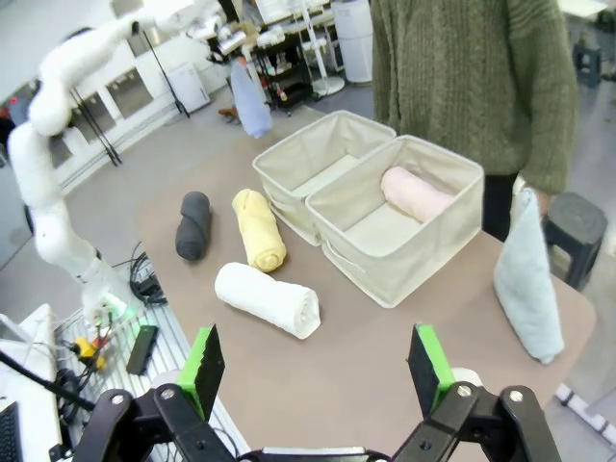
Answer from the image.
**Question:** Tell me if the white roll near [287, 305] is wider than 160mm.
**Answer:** No

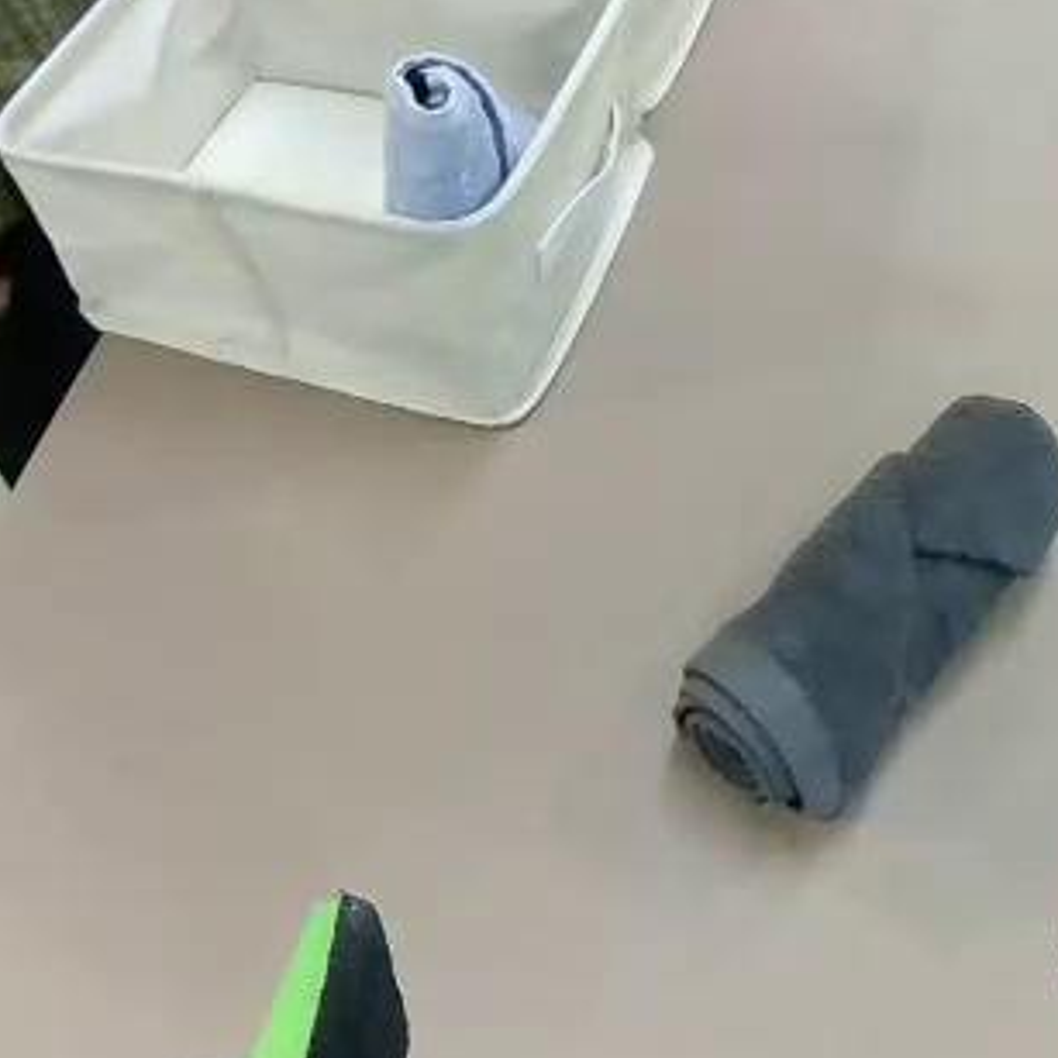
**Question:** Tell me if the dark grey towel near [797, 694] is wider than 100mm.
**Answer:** No

